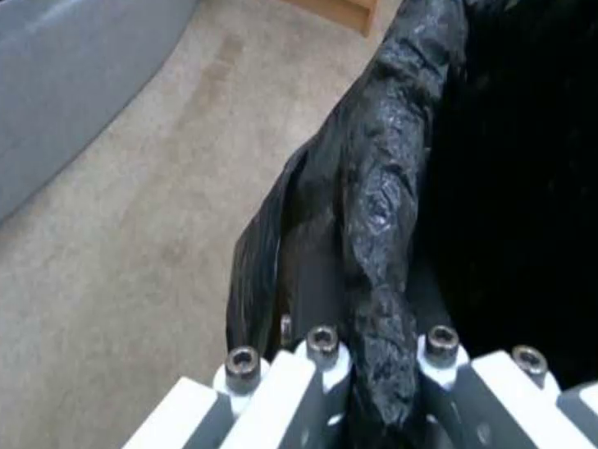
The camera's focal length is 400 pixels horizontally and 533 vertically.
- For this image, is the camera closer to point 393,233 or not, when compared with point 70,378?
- Yes
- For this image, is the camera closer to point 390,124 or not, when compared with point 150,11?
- Yes
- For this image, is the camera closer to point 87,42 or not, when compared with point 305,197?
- No
